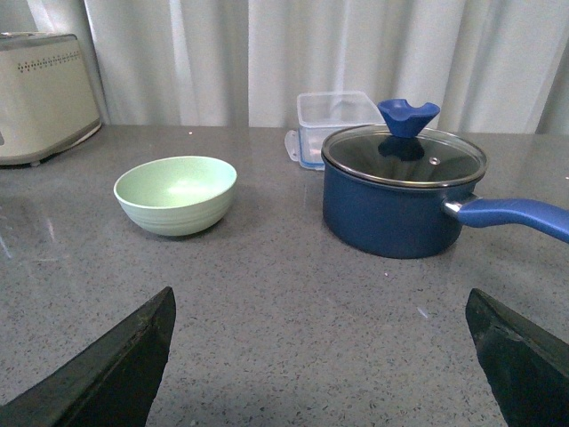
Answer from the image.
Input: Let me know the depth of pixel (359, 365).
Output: 25.8 cm
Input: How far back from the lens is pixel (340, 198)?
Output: 36.6 cm
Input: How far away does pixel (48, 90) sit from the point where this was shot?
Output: 57.8 cm
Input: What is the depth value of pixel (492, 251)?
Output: 37.6 cm
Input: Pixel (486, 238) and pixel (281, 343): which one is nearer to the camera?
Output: pixel (281, 343)
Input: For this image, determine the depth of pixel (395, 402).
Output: 23.4 cm
